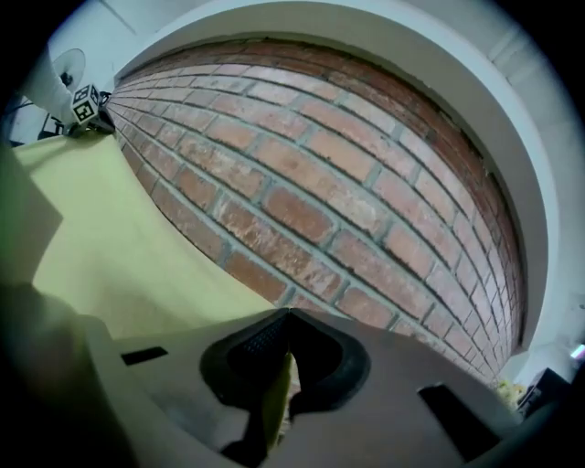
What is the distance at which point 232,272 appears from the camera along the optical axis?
0.661 ft

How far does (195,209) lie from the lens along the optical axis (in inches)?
8.07

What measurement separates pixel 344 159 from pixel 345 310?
226 millimetres

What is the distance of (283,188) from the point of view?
0.625ft

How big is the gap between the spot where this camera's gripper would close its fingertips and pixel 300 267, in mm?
88

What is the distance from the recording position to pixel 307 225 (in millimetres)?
189

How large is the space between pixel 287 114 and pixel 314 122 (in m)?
0.05

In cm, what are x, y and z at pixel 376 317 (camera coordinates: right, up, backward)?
(13.4, -12.7, -18.4)

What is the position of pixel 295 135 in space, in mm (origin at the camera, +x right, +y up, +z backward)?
(5, 161, -187)

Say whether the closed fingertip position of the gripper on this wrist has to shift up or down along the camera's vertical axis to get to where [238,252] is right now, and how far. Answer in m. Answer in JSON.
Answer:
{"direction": "up", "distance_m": 0.031}

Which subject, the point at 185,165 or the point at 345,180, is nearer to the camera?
the point at 345,180

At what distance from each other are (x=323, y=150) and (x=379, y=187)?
0.10 m

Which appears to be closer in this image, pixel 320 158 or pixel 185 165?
pixel 320 158

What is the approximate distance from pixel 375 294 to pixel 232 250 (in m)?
0.23

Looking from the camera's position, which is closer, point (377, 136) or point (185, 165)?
point (377, 136)

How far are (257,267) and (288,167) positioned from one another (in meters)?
0.15

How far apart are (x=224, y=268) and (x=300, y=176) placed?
0.18 m

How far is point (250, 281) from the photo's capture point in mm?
199

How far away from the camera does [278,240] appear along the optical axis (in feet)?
0.64

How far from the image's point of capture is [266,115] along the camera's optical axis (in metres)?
0.19

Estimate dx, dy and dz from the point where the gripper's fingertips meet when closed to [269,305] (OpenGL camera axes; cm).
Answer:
(-2.8, -4.8, -8.7)

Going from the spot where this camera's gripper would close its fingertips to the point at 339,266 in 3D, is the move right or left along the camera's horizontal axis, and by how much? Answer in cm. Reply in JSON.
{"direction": "right", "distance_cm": 7.3}

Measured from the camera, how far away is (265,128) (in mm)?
190

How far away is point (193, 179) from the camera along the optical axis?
204 millimetres

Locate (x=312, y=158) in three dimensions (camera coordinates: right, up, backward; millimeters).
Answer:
(29, 118, -186)
